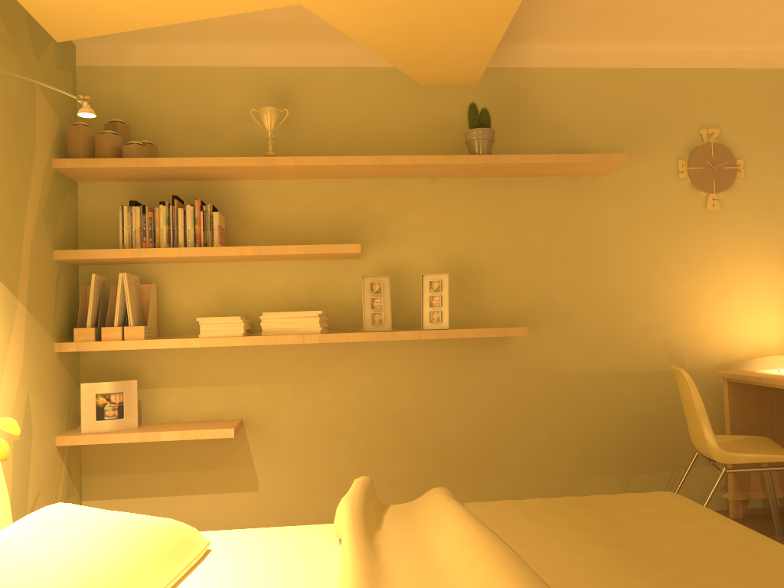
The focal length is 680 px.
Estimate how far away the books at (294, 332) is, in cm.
316.5
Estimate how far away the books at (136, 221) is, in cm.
312.4
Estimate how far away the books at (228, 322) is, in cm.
314.5
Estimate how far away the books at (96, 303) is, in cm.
308.0
